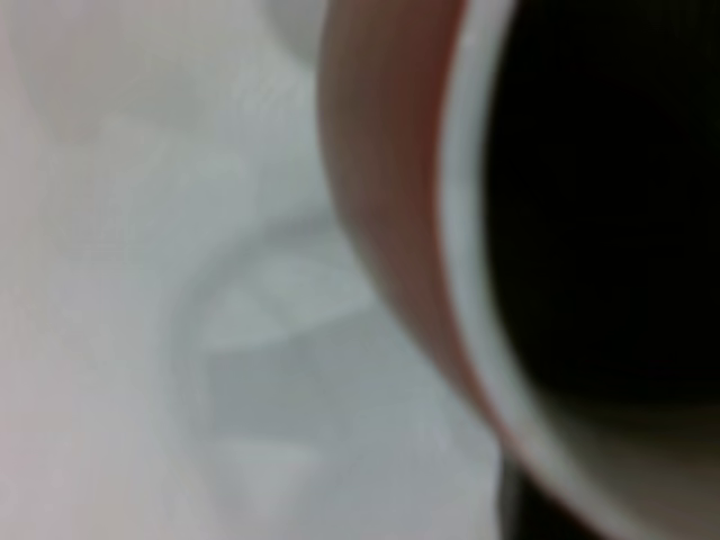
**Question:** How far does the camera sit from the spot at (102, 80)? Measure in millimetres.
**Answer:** In camera coordinates, the spot at (102, 80) has a depth of 147 mm.

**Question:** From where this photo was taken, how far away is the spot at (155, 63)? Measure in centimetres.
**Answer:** The spot at (155, 63) has a depth from the camera of 14.7 cm.

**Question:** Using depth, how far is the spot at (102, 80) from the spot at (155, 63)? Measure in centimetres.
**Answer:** The estimated distance from the spot at (155, 63) to the spot at (102, 80) is 1.2 cm.

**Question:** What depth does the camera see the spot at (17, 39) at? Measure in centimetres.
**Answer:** The spot at (17, 39) has a depth from the camera of 14.4 cm.

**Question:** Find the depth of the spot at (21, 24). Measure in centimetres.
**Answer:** In camera coordinates, the spot at (21, 24) has a depth of 14.3 cm.

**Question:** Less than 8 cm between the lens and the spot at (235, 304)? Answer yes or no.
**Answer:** No

